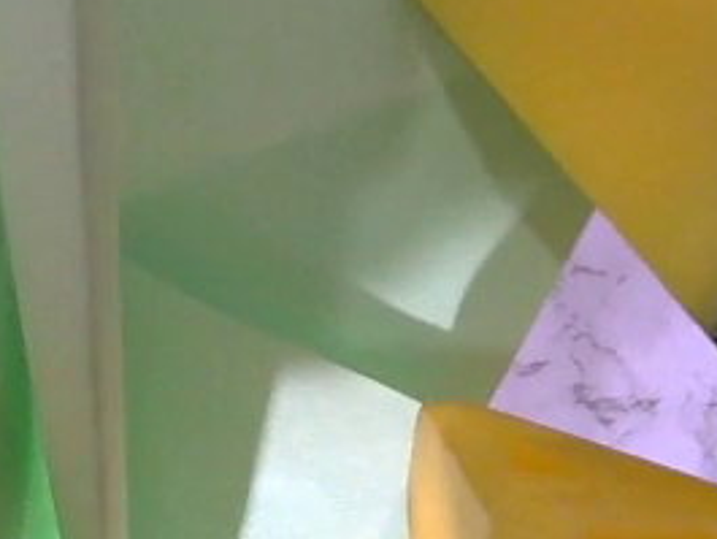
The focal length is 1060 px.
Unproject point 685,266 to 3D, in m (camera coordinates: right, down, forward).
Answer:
(0.020, 0.000, 0.070)

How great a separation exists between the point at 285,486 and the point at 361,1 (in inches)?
2.11

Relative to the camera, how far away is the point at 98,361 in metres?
0.095

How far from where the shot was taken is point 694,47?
0.230ft

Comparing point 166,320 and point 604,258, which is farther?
point 604,258

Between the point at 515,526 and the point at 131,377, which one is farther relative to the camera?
the point at 131,377

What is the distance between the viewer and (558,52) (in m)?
0.079

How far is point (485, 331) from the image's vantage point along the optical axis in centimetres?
13.1

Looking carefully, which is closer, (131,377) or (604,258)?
(131,377)

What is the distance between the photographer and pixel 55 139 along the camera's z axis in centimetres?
8.9

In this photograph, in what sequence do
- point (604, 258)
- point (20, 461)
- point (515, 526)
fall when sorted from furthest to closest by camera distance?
point (604, 258)
point (20, 461)
point (515, 526)

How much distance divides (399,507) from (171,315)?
0.041m

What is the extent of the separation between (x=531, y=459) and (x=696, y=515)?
0.040 ft

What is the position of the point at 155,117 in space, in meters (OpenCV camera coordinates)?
(-0.020, -0.015, 0.101)

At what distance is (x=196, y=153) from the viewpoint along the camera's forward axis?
10.4cm

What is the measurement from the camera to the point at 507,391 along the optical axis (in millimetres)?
166

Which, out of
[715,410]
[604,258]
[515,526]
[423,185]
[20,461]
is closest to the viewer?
[515,526]

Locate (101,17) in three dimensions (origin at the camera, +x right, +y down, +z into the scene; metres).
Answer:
(-0.023, -0.023, 0.093)

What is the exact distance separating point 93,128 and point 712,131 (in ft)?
0.170

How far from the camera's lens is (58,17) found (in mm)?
88

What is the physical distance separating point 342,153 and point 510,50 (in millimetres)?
34

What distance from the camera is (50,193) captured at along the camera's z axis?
9.0cm

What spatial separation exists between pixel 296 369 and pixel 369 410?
0.47 inches
